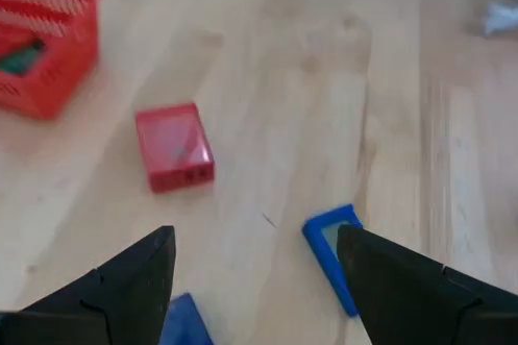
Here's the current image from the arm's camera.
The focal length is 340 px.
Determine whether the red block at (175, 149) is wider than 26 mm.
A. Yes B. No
A
